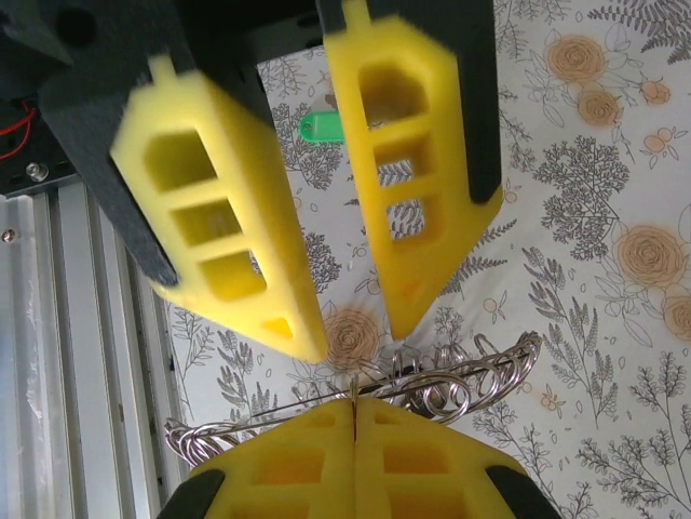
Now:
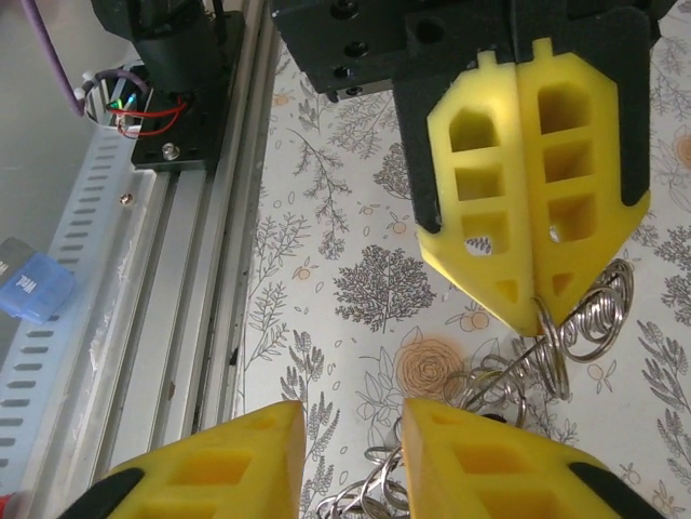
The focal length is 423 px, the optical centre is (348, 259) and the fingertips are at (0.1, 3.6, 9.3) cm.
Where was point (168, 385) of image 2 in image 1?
[117, 408]
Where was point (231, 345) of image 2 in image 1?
[167, 351]
